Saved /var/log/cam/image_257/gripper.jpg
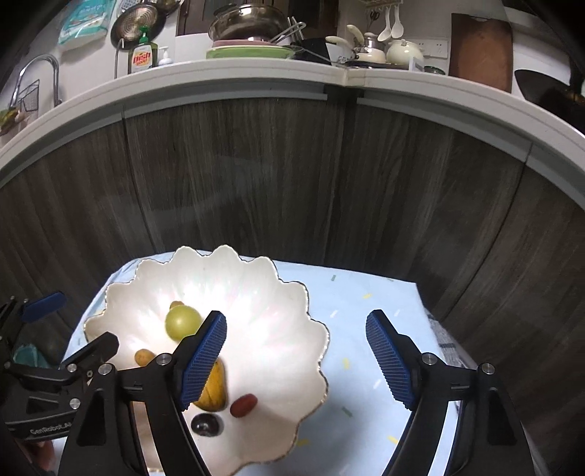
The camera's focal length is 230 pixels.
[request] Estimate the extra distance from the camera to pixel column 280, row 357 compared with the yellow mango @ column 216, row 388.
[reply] Approximately 2.1 inches.
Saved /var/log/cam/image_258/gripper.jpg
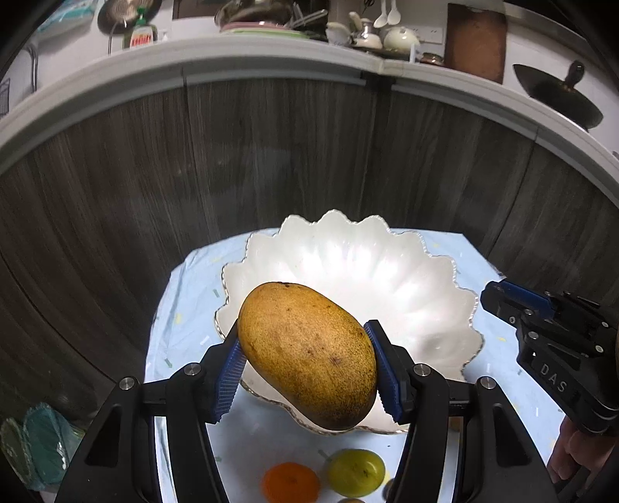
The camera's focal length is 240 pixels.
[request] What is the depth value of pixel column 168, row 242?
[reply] Around 14.2 inches.
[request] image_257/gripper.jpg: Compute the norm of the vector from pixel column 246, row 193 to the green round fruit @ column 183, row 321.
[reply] 11.9 inches
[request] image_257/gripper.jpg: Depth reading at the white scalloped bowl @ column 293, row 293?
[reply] Somewhere near 10.1 inches.
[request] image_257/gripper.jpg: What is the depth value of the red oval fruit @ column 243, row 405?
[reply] It's about 7.2 inches away.
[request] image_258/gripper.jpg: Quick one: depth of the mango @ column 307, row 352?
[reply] About 3.3 inches from the camera.
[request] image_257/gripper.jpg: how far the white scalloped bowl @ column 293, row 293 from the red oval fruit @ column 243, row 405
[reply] Somewhere around 5.4 inches.
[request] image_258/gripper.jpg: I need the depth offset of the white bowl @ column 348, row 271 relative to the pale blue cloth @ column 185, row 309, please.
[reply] By about 2.3 inches.
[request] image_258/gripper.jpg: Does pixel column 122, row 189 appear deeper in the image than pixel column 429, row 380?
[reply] yep
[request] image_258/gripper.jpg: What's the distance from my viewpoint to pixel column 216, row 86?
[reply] The camera is 10.3 inches from pixel column 216, row 86.
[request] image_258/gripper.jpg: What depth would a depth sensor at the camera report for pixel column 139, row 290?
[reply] I'd say 14.2 inches.
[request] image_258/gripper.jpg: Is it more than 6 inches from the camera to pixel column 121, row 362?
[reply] yep
